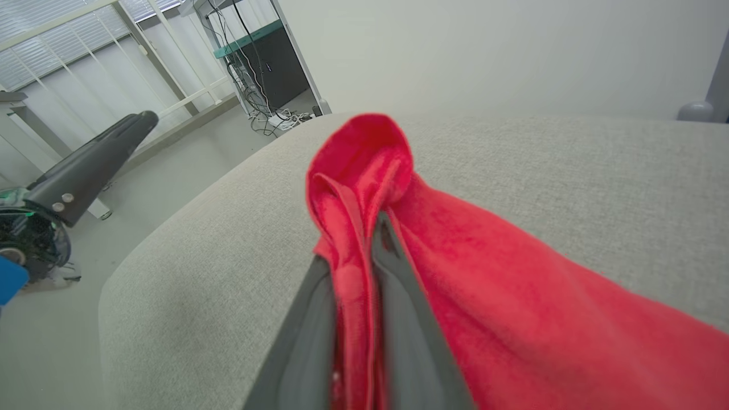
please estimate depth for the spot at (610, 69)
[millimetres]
444
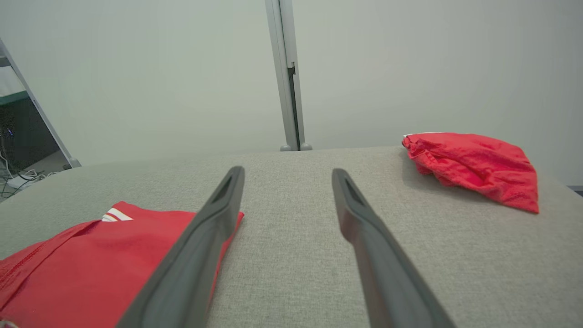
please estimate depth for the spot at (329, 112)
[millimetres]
696
